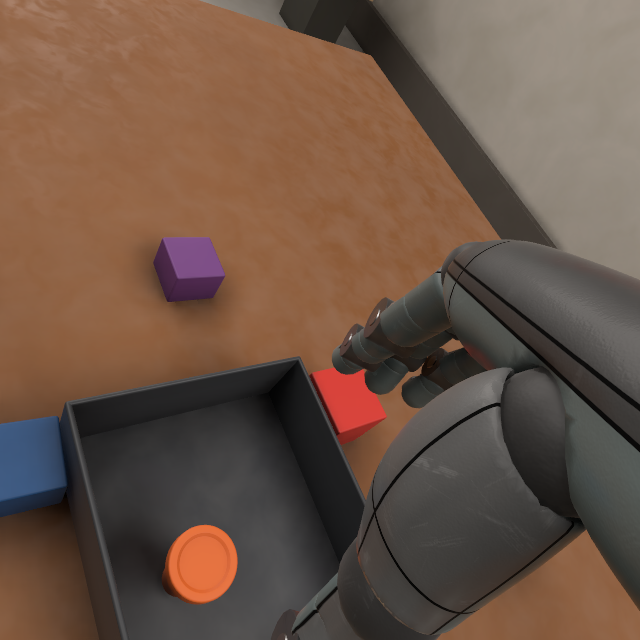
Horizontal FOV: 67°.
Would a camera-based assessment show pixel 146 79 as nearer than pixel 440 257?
Yes

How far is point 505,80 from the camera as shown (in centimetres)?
262.3

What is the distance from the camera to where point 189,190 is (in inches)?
22.59

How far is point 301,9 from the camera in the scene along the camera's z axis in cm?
280.5

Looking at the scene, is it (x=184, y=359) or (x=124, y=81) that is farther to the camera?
(x=124, y=81)

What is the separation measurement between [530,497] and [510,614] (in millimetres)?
487

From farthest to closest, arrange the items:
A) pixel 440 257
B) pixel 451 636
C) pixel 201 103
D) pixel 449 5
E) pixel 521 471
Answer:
pixel 449 5, pixel 440 257, pixel 201 103, pixel 451 636, pixel 521 471

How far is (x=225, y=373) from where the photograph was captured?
0.377 meters

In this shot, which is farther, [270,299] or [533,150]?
[533,150]

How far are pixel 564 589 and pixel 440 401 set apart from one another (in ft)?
1.824

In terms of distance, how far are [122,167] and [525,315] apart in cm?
54.5

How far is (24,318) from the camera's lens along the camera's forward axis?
0.396m

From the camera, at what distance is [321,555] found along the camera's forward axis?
40.3cm

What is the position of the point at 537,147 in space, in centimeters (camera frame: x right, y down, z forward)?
(114.0, -90.4, 252.9)

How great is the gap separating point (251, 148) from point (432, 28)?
2843 mm

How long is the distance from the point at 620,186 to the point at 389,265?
210.5 centimetres

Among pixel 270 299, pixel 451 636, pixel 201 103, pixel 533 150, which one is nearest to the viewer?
pixel 451 636

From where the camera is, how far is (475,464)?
8.3 cm

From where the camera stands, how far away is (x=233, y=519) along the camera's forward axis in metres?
0.385

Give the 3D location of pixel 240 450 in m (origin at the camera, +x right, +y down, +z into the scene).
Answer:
(-0.069, 0.114, 0.420)

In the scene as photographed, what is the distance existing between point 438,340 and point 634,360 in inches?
5.70

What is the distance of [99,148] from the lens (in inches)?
21.27

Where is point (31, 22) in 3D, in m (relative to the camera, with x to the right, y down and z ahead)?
(-0.360, -0.371, 0.602)
